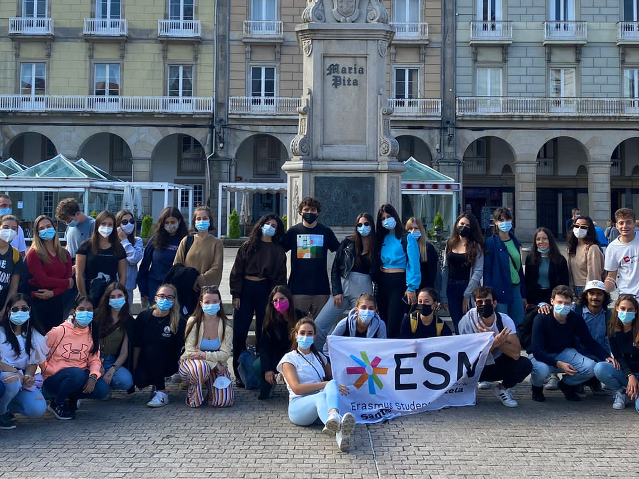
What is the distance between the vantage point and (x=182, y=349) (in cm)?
796

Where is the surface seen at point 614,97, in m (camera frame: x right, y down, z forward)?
(13.21, -6.34, 33.89)

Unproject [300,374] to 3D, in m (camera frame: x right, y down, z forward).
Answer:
(-0.17, 1.23, 7.20)

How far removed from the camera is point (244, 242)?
8070 mm

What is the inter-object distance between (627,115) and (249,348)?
29.5 m

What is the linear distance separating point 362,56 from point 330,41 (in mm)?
516

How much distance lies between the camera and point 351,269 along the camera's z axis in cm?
868

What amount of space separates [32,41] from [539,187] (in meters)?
25.2

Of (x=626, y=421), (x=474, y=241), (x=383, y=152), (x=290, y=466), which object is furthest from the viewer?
(x=383, y=152)

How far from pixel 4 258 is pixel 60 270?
65 centimetres

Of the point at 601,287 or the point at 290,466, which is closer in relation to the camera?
the point at 290,466

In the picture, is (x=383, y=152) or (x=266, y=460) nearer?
(x=266, y=460)

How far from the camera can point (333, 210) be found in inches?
434

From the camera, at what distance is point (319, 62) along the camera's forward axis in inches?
441

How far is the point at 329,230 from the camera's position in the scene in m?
8.54

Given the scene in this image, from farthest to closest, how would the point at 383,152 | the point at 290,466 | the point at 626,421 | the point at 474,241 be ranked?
the point at 383,152 > the point at 474,241 > the point at 626,421 > the point at 290,466

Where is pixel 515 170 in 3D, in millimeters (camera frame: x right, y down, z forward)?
(8744, -3092, 34110)

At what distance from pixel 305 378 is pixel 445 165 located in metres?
27.9

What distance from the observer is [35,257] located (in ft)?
26.9

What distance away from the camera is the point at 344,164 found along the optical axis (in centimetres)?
1110

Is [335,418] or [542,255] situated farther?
[542,255]

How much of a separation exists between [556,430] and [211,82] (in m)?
29.7

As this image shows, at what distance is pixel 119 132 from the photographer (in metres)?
34.5
